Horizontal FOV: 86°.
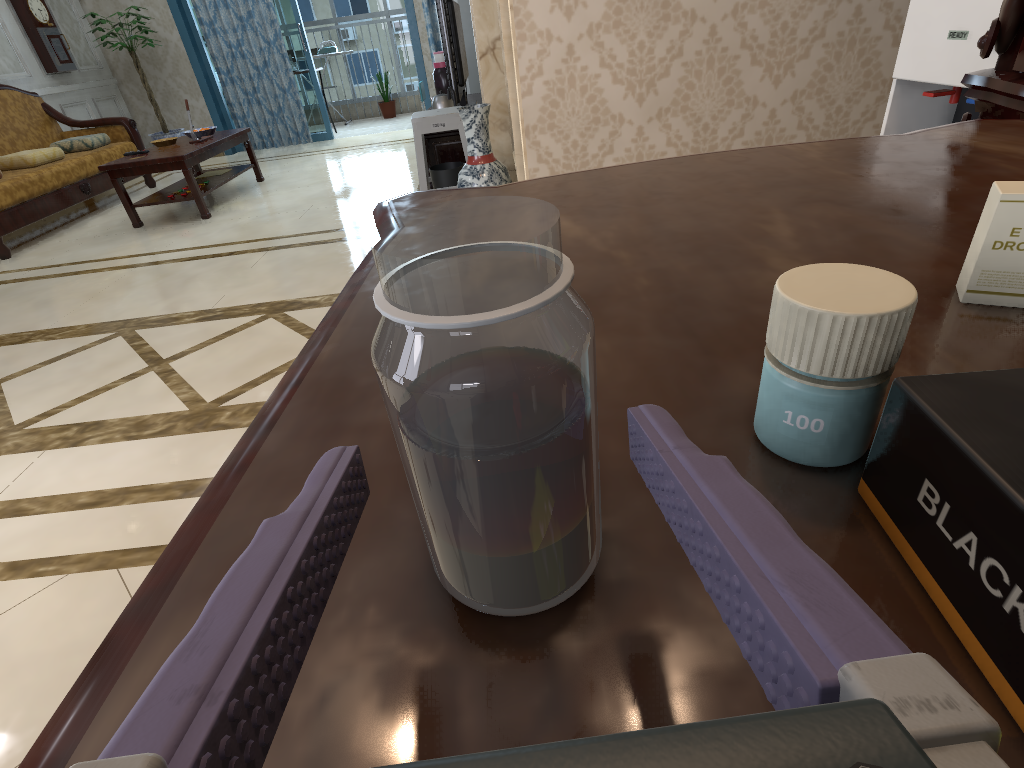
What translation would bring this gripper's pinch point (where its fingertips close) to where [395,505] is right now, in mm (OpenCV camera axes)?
(-47, 33, 73)

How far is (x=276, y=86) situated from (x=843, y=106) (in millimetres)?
6002

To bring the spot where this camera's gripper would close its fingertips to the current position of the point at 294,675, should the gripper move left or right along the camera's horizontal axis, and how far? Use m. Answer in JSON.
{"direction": "left", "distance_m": 0.036}

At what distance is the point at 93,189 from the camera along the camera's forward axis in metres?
4.533

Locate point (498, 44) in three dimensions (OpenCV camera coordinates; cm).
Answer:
(-7.2, -180.5, 289.5)

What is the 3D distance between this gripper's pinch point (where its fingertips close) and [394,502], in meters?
0.094

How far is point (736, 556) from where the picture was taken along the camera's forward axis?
9.5cm

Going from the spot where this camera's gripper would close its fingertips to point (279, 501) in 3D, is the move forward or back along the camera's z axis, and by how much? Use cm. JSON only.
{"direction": "forward", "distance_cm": 8.4}

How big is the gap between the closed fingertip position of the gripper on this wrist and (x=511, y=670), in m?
0.071

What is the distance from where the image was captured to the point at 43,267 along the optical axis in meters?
3.457

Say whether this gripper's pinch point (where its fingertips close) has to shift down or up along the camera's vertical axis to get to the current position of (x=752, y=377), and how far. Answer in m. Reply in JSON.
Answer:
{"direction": "up", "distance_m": 0.024}

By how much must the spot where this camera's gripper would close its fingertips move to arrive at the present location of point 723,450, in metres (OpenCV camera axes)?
(0.100, 0.010, 0.078)

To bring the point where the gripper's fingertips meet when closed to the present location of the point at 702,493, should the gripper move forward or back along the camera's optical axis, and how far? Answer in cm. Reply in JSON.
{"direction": "back", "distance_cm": 5.2}

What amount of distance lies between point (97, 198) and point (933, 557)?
6.793 metres

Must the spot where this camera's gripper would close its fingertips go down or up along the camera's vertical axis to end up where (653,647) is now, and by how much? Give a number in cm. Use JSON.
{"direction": "down", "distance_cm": 6.4}

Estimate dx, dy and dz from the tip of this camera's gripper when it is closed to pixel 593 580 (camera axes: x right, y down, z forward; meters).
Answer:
(0.034, 0.051, 0.030)

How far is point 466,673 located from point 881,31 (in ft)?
9.453

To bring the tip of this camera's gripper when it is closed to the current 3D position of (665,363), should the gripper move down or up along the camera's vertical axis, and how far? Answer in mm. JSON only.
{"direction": "up", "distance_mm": 32}

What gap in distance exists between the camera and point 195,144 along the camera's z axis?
13.721 ft

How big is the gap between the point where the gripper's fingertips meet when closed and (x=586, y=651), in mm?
72
